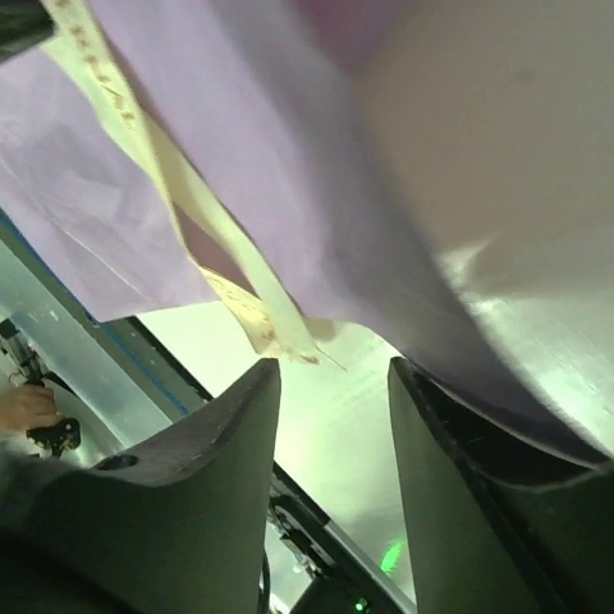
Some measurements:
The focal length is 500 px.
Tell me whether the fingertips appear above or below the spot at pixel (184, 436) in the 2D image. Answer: In the 2D image, the fingertips are above the spot at pixel (184, 436).
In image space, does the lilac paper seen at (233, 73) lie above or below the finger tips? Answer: The lilac paper seen at (233, 73) appears above the finger tips in the picture.
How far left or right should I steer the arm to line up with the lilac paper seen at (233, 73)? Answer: 3 centimeters left or so.
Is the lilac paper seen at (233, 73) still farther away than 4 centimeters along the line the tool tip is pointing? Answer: yes
